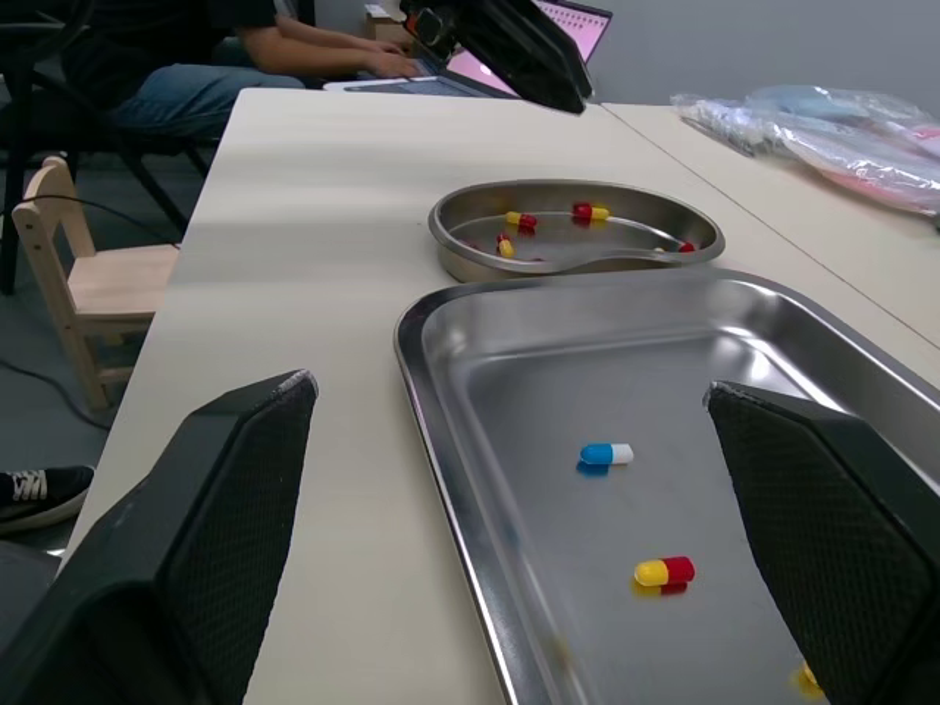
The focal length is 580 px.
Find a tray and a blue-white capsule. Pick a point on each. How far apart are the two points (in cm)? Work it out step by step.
Tray: pixel (467, 219), depth ≈ 36.5 cm
Blue-white capsule: pixel (602, 454), depth ≈ 21.7 cm
Gap across the image ≈ 13.4 cm
Depth gap = 36.5 − 21.7 = 14.8 cm
Distance = √(gap across the image² + depth gap²) = √(13.4² + 14.8²) = 20.0 cm
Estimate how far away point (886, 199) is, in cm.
47.9
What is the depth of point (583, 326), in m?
0.28
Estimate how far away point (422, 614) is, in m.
0.17
